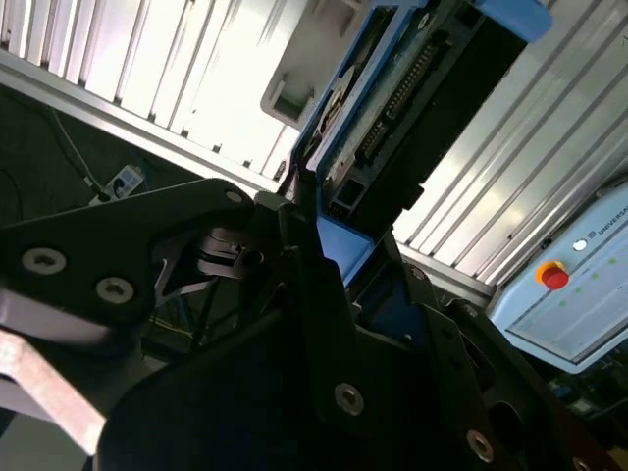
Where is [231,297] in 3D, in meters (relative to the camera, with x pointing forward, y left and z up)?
(1.543, 0.320, -0.253)

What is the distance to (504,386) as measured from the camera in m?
0.097

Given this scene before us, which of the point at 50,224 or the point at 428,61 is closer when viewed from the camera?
the point at 50,224

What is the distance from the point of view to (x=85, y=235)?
7.4 centimetres

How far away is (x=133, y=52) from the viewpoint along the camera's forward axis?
41.1 centimetres

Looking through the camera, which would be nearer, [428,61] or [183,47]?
[428,61]

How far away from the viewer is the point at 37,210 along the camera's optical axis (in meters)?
1.409

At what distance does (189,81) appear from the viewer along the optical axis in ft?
1.401

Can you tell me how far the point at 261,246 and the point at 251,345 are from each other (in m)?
0.039

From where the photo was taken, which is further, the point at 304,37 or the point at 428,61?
the point at 304,37

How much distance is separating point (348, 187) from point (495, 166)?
418 mm

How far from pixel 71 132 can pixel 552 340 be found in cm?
144.1

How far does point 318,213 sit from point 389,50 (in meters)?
0.061

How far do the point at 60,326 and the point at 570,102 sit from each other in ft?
1.739

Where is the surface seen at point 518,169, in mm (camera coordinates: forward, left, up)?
(479, -256, 80)

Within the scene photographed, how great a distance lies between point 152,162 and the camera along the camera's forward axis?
4.355 feet

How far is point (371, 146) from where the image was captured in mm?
120

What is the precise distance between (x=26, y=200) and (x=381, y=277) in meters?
1.649

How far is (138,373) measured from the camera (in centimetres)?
6.6

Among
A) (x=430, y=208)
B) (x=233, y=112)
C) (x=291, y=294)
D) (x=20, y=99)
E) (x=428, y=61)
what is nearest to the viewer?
(x=291, y=294)

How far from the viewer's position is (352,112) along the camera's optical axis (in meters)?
0.140

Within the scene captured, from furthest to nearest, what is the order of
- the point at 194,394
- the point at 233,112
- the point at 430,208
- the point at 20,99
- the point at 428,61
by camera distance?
the point at 20,99 → the point at 430,208 → the point at 233,112 → the point at 428,61 → the point at 194,394

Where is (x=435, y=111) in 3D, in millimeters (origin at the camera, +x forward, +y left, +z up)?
(109, -35, 34)
